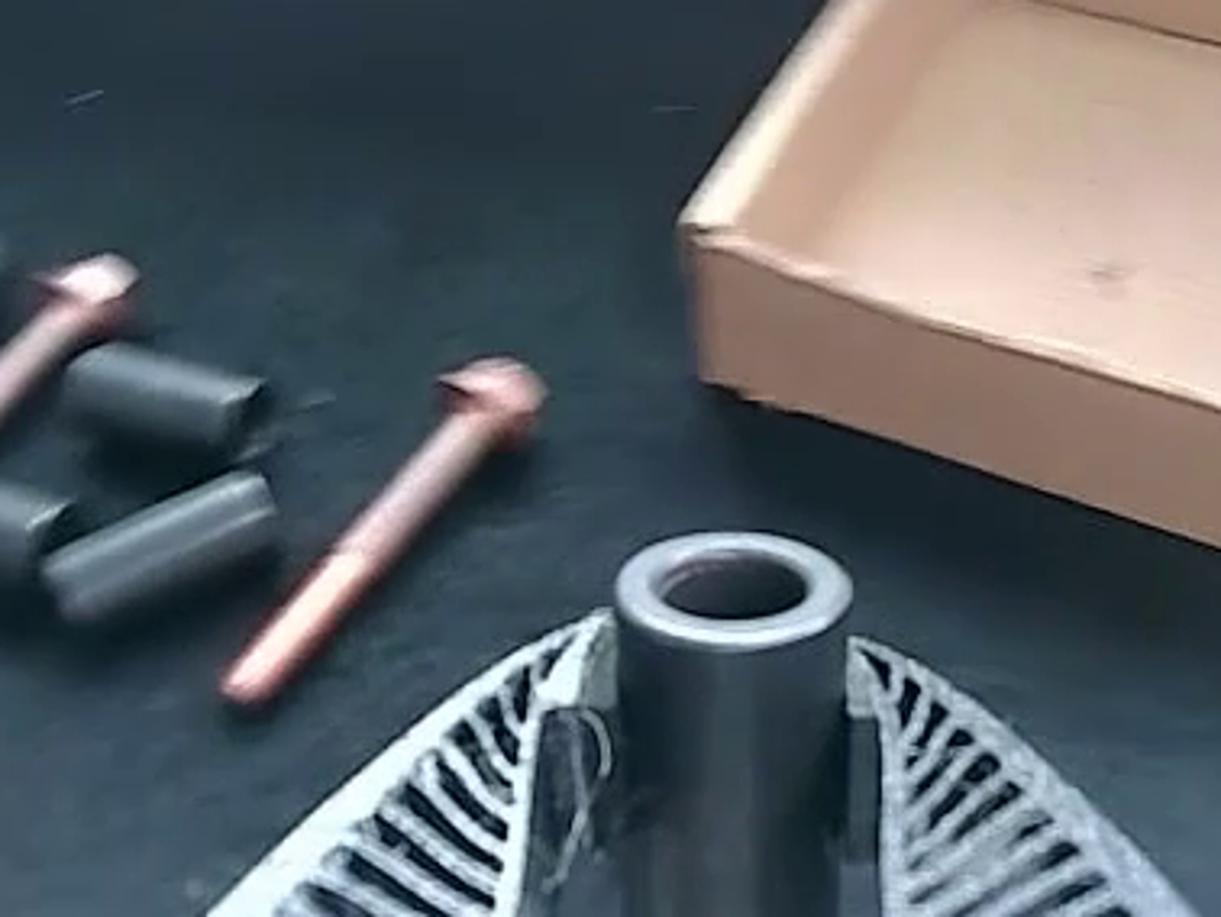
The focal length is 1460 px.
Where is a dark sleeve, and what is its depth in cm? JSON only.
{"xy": [734, 808], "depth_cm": 12.0}
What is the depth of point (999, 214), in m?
0.337
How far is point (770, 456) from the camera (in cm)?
29.7
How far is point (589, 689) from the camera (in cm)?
12.4
